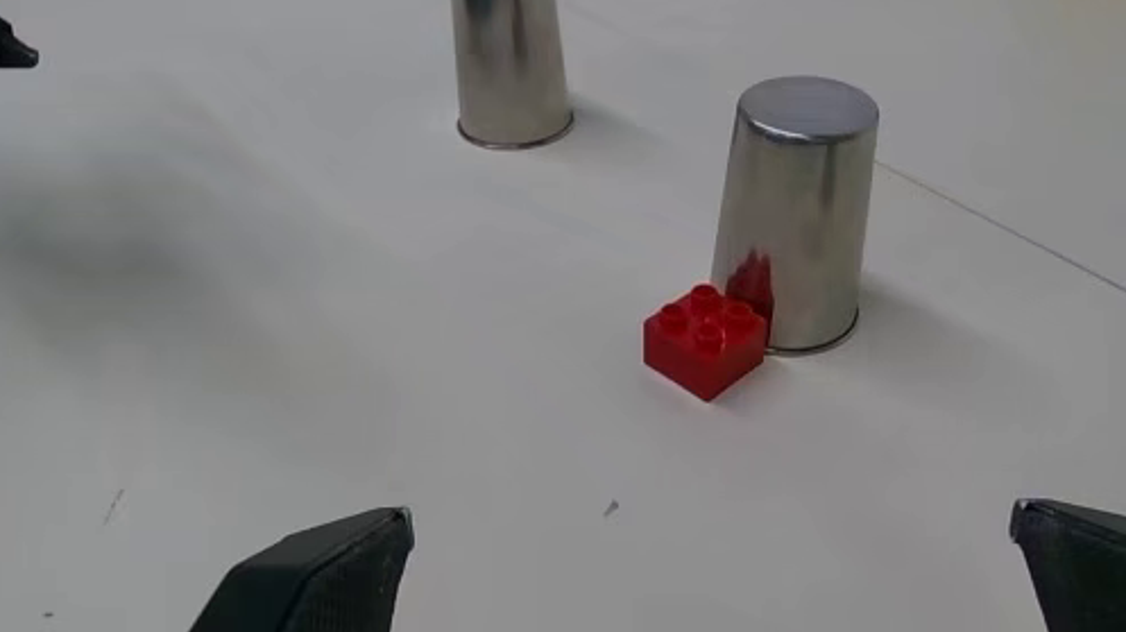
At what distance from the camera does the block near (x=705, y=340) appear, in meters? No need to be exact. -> 0.28
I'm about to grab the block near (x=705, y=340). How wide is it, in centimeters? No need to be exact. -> 4
